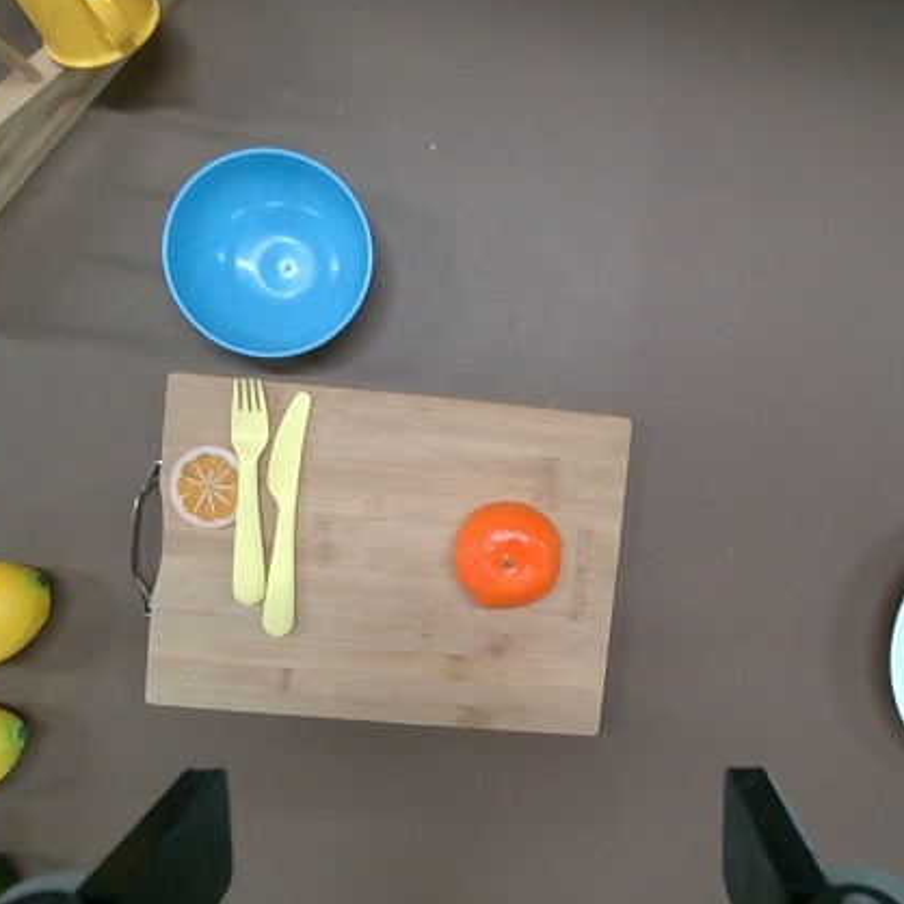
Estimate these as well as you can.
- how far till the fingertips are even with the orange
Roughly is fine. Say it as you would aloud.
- thirty-eight centimetres
